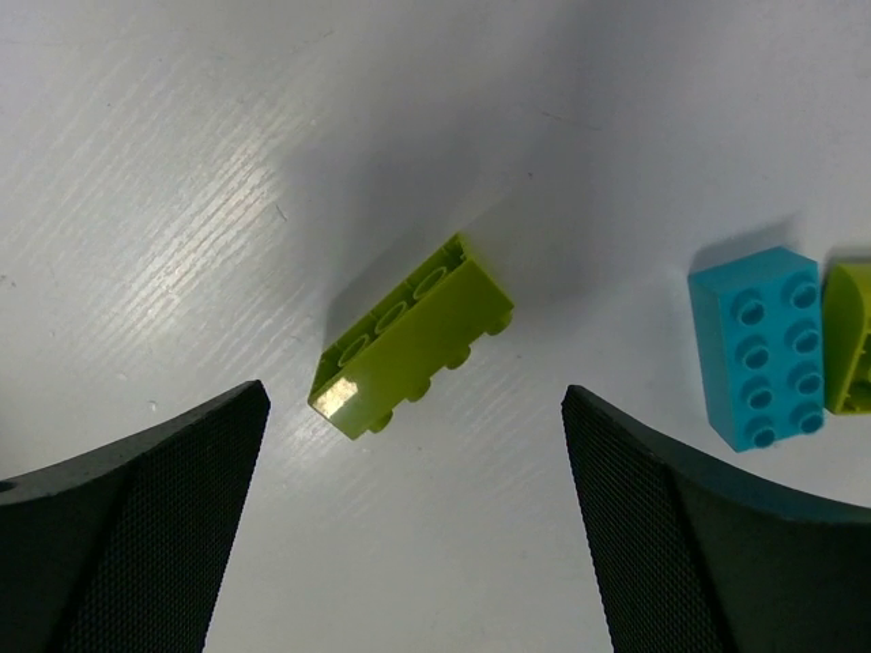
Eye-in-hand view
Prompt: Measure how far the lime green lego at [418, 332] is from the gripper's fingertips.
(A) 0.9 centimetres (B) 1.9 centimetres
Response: (B) 1.9 centimetres

